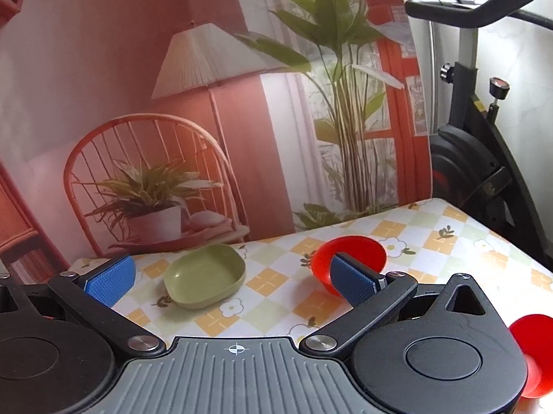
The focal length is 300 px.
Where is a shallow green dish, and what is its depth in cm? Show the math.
Location: (205, 276)
Edge pixels: (167, 294), (242, 258)
Apparent size = √((242 − 167)² + (294 − 258)²) = 83 px
Actual size ≈ 15.1 cm
Depth = focal length × actual size ÷ apparent size = 300 × 15.1 ÷ 83 = 54.6 cm
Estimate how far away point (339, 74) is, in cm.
59.9
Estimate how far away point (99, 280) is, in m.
0.103
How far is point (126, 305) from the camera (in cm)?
53.5
